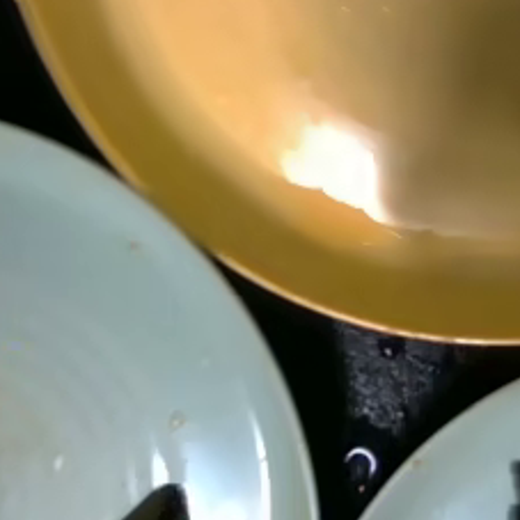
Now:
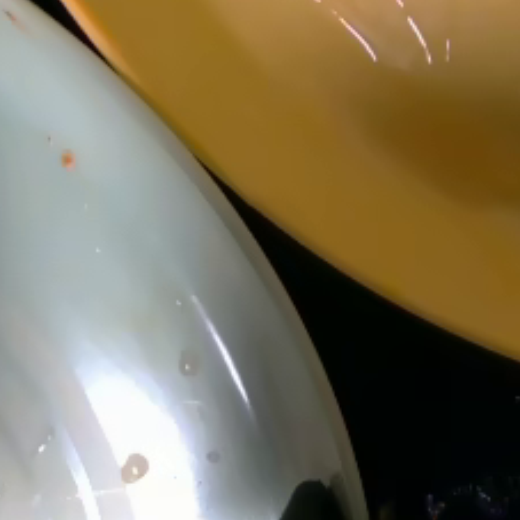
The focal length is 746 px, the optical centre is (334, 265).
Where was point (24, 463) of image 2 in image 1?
[110, 415]
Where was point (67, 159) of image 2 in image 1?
[134, 245]
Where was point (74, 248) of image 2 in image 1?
[132, 289]
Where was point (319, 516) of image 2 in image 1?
on the gripper
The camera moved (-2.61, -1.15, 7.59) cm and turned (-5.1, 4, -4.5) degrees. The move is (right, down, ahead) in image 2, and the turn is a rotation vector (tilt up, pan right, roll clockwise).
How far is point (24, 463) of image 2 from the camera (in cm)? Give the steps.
Match in image 1: (110, 415)
Lens distortion: small
Without the rotation = (110, 415) rotated by (5.1, -4, 4.5) degrees = (47, 330)
Disparity in y = 330 - 463 = -133 px
Pixels from centre = 330 - 265 = 65 px
Depth = (focal length * move down - pixels from centre * move ahead) / disparity = (746 * (-1.15) - 65 * 7.59) / (-133) = (-857.9 - 493.35) / (-133) = -1351.25 / (-133) = 10.2 cm
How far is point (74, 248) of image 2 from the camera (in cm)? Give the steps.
Match in image 1: (132, 289)
Lens distortion: small
Without the rotation = (132, 289) rotated by (5.1, -4, 4.5) degrees = (76, 204)
Disparity in y = 204 - 248 = -44 px
Pixels from centre = 204 - 265 = -61 px
Depth = (focal length * move down - pixels from centre * move ahead) / disparity = (746 * (-1.15) - (-61) * 7.59) / (-44) = (-857.9 - (-462.99)) / (-44) = -394.91 / (-44) = 9.0 cm
